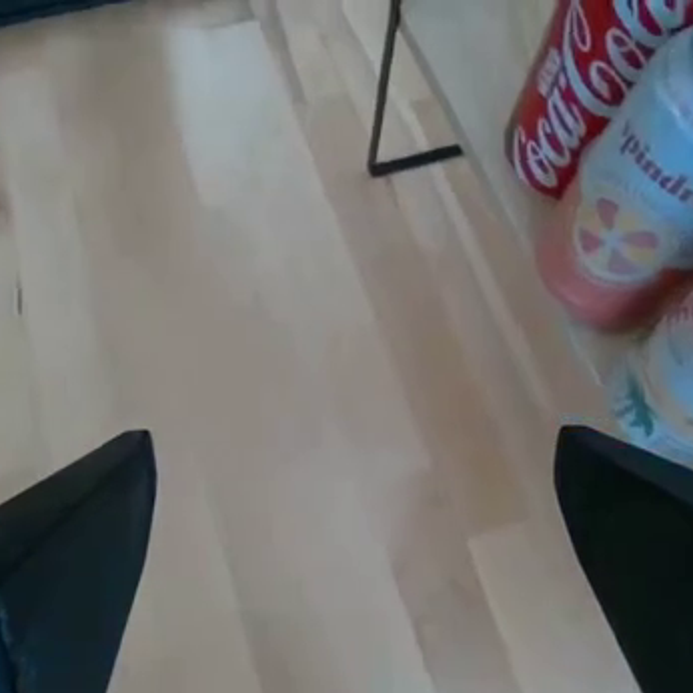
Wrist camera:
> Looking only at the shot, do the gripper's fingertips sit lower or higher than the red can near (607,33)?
Lower.
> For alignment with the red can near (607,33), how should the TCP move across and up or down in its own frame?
10 centimeters right; 8 centimeters up.
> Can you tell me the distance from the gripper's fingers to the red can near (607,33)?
About 21 centimeters.
